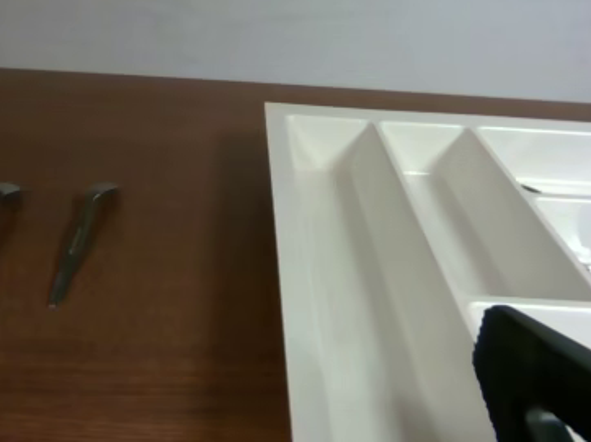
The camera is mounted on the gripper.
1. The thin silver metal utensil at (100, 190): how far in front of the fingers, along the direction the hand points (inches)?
11.5 in
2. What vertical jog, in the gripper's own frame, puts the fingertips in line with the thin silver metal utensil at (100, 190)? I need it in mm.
141 mm down
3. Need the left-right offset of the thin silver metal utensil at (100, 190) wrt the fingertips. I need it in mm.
103 mm left
